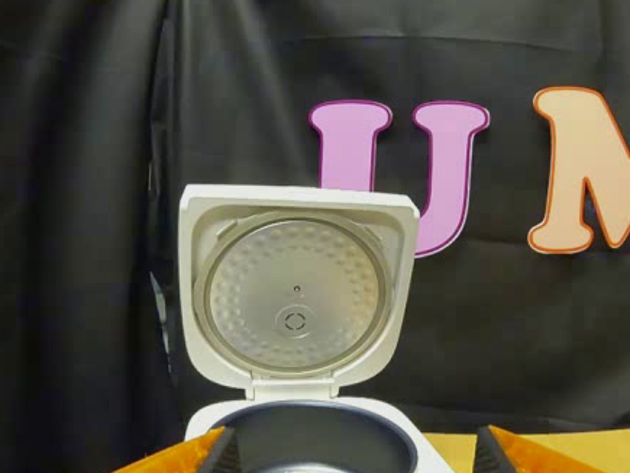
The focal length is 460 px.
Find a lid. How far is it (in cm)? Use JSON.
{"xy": [296, 256], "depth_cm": 44.5}
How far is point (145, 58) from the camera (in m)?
0.708
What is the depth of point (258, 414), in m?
0.436
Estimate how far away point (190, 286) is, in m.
0.419
